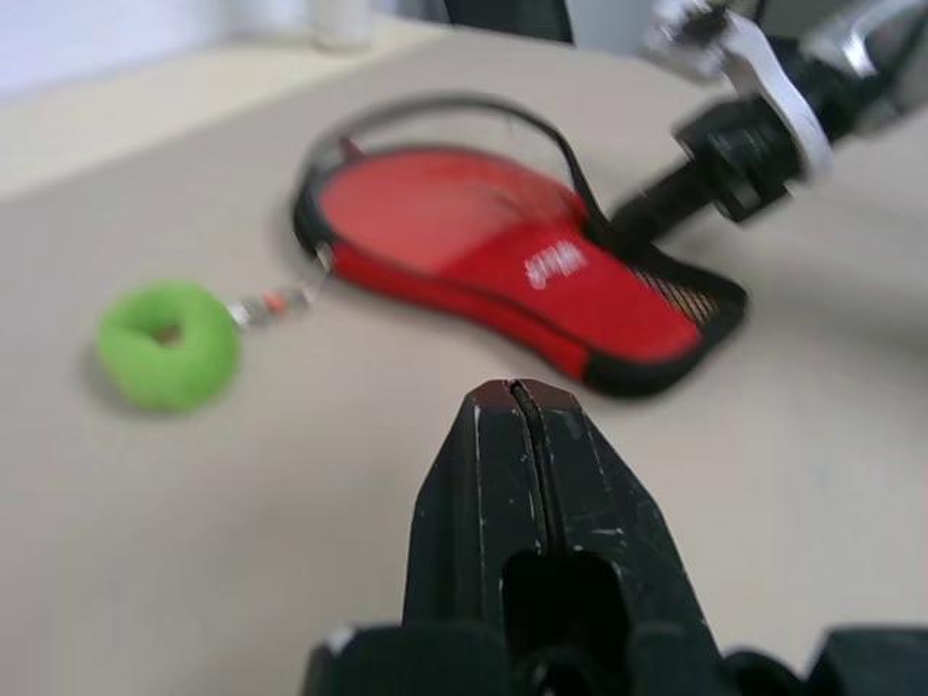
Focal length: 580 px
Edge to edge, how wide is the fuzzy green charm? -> 2.2 inches
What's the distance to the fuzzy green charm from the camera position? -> 10.0 inches
